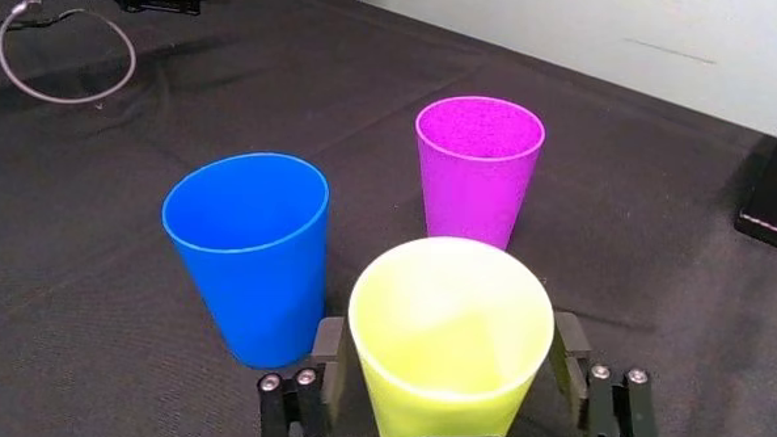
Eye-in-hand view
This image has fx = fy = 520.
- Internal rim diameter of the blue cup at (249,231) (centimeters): 6.1 cm
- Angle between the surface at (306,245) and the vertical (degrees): 8 deg
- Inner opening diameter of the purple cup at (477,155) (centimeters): 6.3 cm
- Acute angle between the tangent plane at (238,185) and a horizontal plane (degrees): 86 deg
